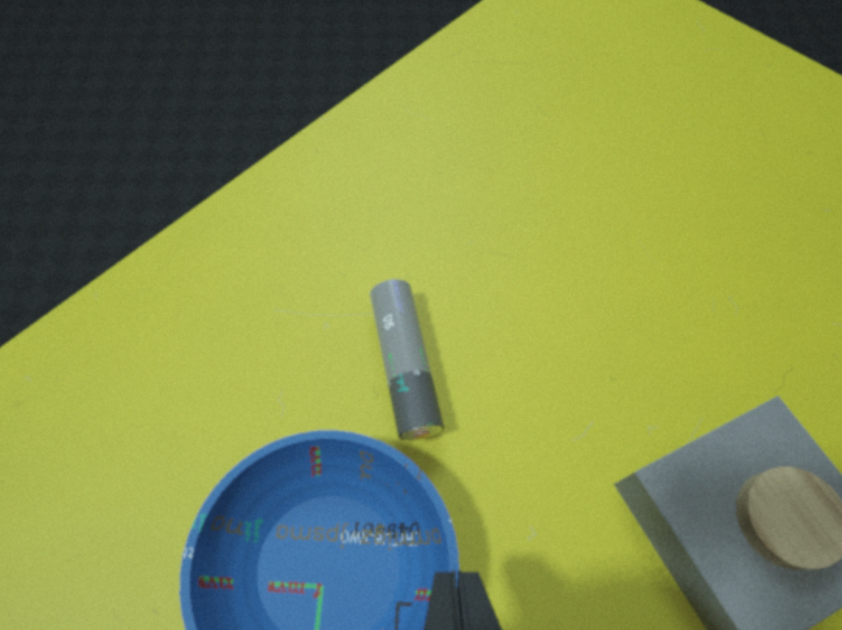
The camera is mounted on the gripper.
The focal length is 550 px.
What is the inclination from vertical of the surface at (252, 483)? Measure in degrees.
32 deg
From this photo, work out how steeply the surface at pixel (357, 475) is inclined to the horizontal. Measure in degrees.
47 deg
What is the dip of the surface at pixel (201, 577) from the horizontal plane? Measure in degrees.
64 deg
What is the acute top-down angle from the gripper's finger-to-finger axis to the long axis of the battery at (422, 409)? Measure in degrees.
78 deg
